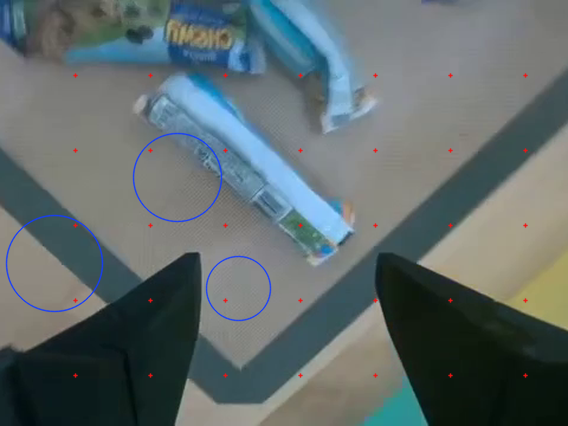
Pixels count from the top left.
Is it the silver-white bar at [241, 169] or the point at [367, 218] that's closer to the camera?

The silver-white bar at [241, 169]

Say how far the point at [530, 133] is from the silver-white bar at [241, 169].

About 17.9 centimetres

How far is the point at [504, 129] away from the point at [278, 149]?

About 13.8 centimetres

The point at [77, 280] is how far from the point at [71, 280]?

About 0.3 centimetres

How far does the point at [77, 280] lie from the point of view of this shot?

About 21.5 centimetres

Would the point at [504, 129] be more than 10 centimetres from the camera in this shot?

Yep

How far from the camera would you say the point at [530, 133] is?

About 24.4 centimetres

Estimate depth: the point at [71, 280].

About 21.4 centimetres

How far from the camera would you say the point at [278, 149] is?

About 22.1 centimetres

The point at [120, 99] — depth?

About 20.4 centimetres

